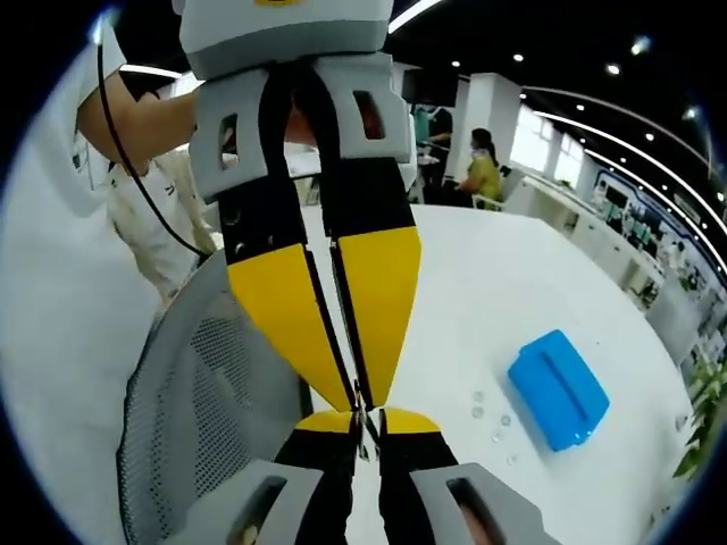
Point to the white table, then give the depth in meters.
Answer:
[477,285], 0.458 meters

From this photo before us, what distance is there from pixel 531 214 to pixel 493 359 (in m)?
3.169

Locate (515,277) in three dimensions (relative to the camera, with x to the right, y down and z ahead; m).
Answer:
(0.357, -0.029, 0.499)

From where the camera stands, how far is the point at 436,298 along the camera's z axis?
0.416 meters

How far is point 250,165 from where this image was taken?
0.197 feet

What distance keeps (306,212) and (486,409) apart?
64.5 cm

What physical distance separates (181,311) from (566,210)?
4146 millimetres

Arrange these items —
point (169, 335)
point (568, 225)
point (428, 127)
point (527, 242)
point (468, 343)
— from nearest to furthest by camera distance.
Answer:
point (169, 335) → point (468, 343) → point (527, 242) → point (428, 127) → point (568, 225)

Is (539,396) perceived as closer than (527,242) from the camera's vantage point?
Yes

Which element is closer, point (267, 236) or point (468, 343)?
point (267, 236)

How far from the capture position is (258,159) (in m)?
0.060

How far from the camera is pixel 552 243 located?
0.732 metres

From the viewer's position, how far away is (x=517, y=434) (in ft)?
0.728

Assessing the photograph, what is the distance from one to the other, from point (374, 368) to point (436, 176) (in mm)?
2510

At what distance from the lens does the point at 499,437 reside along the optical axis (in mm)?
222

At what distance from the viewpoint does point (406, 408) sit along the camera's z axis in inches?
10.11

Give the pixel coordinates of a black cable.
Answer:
(148, 198)

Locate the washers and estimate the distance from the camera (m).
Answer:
(477, 397), 0.268 m

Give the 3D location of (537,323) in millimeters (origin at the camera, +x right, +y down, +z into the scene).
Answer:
(338, 66, 384)

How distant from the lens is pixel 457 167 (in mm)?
3893

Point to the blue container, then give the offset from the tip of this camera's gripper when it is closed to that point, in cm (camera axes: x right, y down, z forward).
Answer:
(557, 390), offset (29.6, 9.6, 13.9)
